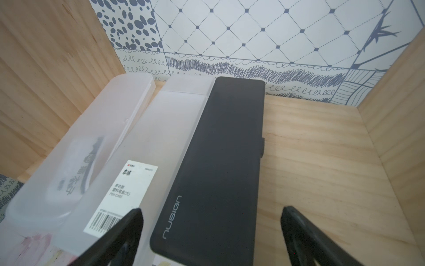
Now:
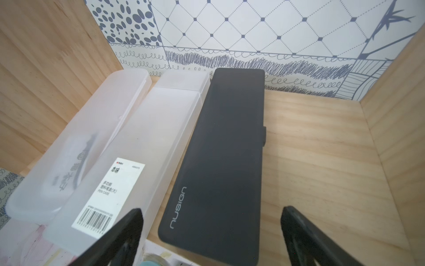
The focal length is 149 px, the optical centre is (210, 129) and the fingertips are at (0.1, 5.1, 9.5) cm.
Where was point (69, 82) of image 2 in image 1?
[73, 84]
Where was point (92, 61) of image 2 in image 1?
[96, 64]
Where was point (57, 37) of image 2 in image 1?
[64, 39]
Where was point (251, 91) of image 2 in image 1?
[250, 100]
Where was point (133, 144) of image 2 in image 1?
[144, 147]
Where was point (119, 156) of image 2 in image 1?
[130, 158]
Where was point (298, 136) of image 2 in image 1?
[303, 139]
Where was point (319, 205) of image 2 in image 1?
[329, 204]
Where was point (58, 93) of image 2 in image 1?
[62, 95]
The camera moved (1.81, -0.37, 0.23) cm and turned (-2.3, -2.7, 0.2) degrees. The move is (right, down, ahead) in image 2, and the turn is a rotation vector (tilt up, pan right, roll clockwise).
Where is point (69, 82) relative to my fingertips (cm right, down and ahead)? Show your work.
Match in image 1: (73, 84)
Lens distortion: small
Without the rotation = (73, 84) rotated by (2.3, 2.7, -0.2) degrees = (84, 80)
Parallax in x = 84 - 69 = 15 px
Pixels from centre = 84 - 210 = -126 px
Depth = (focal length · move right - pixels from centre · move ahead) / parallax = (149 · 1.81 - (-126) · 0.23) / 15 = (269.69 - (-28.98)) / 15 = 298.67 / 15 = 19.9 cm
Right of the camera ≈ -18.9 cm
Down from the camera ≈ -5.9 cm
Offset = (right, down, depth) - fingertips = (-18.9, -5.9, 19.9) - (0.1, 5.1, 9.5) = (-19.0, -11.0, 10.4) cm
Would closing now pinch that exact spot? no
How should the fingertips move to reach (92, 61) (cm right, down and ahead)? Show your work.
Match in image 1: (96, 64)
Lens distortion: small
Without the rotation = (96, 64) rotated by (2.3, 2.7, -0.2) degrees = (105, 60)
Parallax in x = 105 - 92 = 13 px
Pixels from centre = 105 - 210 = -105 px
Depth = (focal length · move right - pixels from centre · move ahead) / parallax = (149 · 1.81 - (-105) · 0.23) / 13 = (269.69 - (-24.15)) / 13 = 293.84 / 13 = 22.6 cm
Right of the camera ≈ -18.0 cm
Down from the camera ≈ -9.8 cm
Offset = (right, down, depth) - fingertips = (-18.0, -9.8, 22.6) - (0.1, 5.1, 9.5) = (-18.1, -14.9, 13.1) cm
Would closing now pinch that exact spot? no
